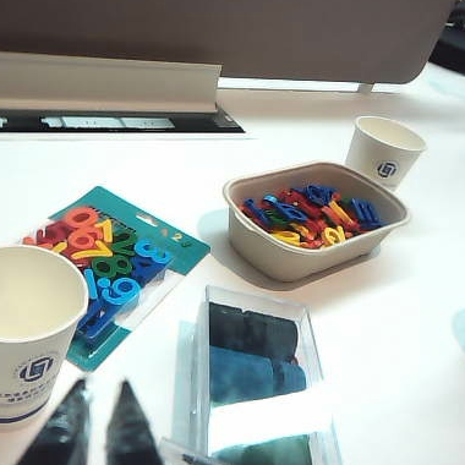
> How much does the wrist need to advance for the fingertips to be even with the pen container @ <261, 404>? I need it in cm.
roughly 15.4 cm
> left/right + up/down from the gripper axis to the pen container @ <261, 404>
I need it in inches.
right: 2.7 in / down: 7.4 in
